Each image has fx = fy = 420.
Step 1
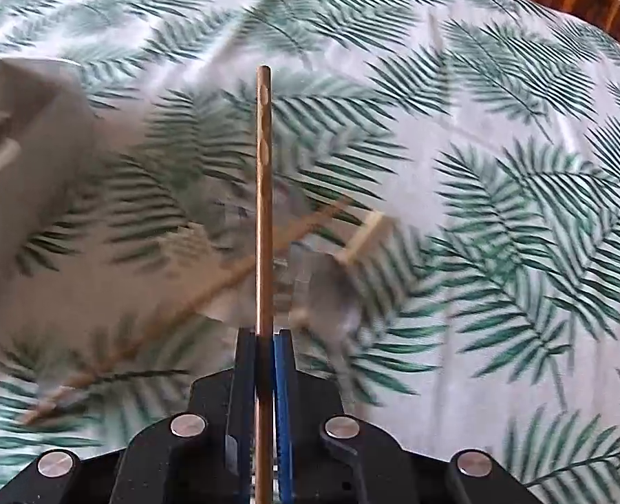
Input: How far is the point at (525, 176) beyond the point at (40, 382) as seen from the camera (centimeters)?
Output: 9.6 cm, approximately.
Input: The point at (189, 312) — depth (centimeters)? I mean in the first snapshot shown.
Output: 20.8 cm from the camera.
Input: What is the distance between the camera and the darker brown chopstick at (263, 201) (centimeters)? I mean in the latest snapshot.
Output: Around 14.8 cm.
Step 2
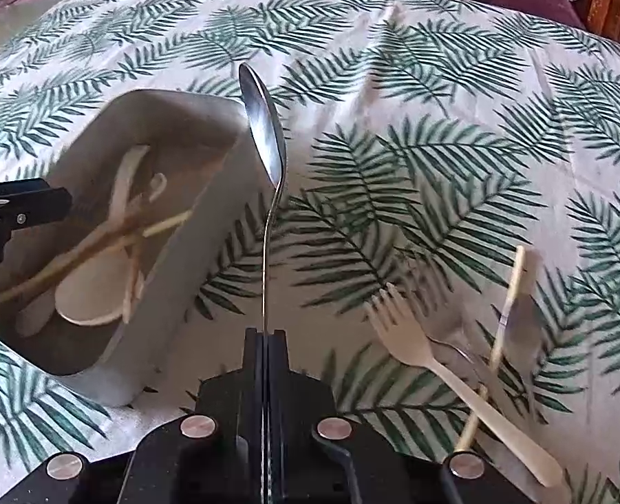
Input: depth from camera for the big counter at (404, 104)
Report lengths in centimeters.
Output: That's 34.9 cm.
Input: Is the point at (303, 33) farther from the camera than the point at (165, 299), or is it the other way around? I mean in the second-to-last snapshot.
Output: The point at (303, 33), it's more distant.
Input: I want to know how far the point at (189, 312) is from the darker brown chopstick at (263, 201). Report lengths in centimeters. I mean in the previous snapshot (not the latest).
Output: 8.9 cm
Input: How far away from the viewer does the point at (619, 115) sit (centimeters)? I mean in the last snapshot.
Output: 35.0 cm, roughly.
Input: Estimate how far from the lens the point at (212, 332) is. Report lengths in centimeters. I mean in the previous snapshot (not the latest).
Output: Depth: 20.4 cm.
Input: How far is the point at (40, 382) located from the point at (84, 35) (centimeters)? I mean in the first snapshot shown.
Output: ~34.3 cm
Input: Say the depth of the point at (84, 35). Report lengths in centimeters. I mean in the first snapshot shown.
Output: 34.3 cm or so.
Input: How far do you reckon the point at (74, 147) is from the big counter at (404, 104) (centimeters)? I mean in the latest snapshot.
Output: 27.0 cm or so.
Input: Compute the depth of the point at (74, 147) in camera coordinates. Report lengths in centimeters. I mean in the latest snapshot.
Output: About 25.9 cm from the camera.
